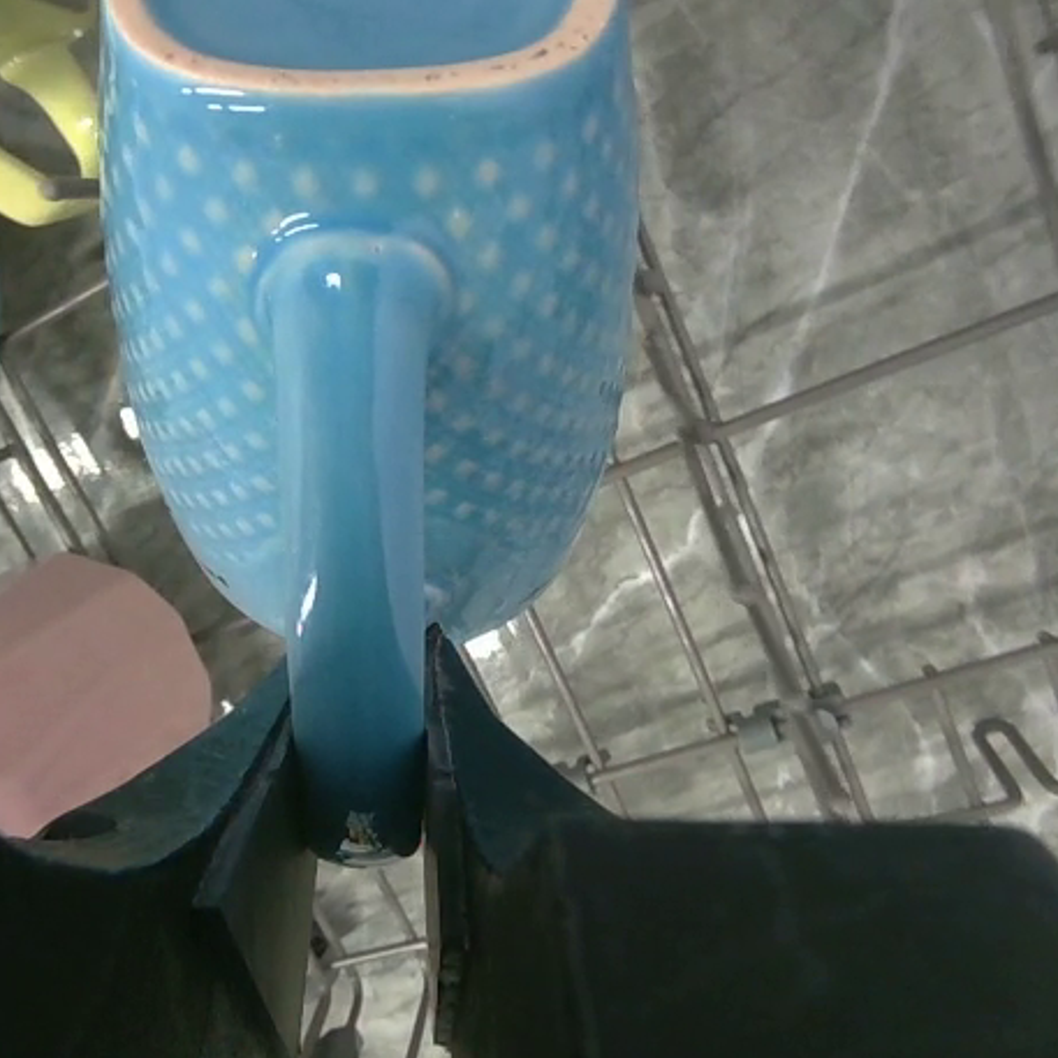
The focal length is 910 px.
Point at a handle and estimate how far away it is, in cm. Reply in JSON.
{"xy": [353, 302], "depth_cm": 8.6}
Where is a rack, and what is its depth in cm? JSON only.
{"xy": [811, 718], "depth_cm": 30.1}
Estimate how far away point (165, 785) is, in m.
0.086
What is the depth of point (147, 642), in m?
0.267
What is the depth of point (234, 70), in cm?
8.3
